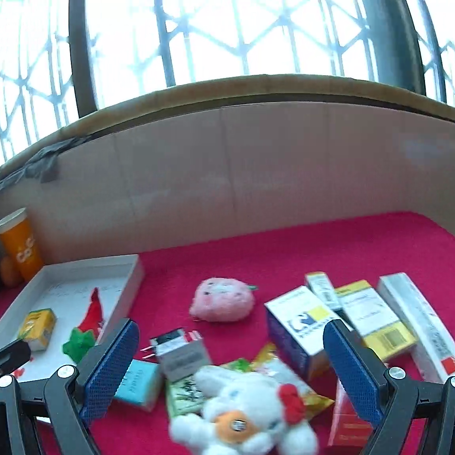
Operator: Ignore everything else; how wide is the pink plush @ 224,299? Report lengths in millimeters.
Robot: 74 mm
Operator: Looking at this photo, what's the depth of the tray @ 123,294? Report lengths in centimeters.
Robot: 31.8 cm
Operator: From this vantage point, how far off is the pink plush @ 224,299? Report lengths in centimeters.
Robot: 27.6 cm
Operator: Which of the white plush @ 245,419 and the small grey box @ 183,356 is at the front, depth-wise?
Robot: the white plush
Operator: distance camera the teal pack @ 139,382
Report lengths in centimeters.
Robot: 20.3 cm
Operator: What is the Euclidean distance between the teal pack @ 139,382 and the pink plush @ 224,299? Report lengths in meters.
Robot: 0.132 m
